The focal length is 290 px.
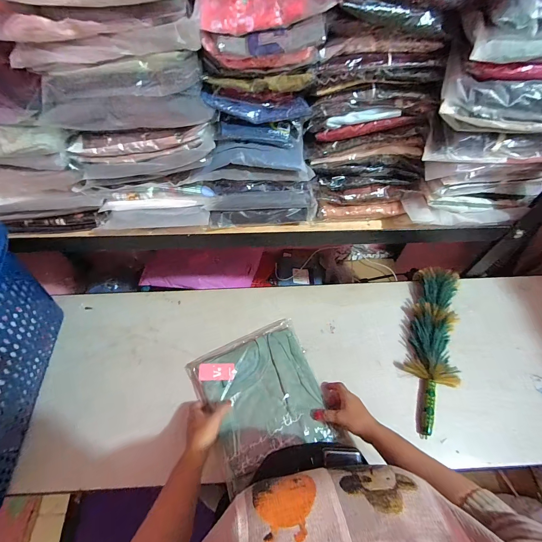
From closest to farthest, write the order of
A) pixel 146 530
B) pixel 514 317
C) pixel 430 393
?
pixel 146 530 < pixel 430 393 < pixel 514 317

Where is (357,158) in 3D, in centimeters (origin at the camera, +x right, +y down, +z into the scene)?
(19.9, -25.8, 66.5)

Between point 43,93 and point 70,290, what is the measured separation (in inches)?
40.98

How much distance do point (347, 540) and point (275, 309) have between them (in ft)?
1.91

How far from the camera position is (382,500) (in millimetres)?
282

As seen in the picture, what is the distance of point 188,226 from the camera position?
2.339 ft

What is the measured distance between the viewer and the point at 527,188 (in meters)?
0.67

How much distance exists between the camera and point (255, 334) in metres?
0.75

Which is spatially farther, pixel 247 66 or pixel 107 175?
pixel 107 175

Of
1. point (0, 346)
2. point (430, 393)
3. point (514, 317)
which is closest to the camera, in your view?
point (0, 346)

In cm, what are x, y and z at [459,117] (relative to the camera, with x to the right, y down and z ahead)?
(33.4, -27.1, 51.4)

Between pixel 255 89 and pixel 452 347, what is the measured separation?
0.73 meters

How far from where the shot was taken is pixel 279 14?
0.47m

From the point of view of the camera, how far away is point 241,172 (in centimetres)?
63.7

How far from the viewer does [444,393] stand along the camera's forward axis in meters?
0.65

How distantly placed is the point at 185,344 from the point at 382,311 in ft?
1.75

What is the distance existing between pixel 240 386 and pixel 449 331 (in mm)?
527

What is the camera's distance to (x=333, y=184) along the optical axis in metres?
0.69

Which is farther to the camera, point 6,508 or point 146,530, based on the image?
point 6,508

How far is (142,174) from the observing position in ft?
2.07

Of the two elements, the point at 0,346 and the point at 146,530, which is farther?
the point at 0,346

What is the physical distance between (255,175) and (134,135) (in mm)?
251

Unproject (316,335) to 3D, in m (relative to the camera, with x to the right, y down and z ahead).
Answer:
(0.119, 0.166, 0.750)
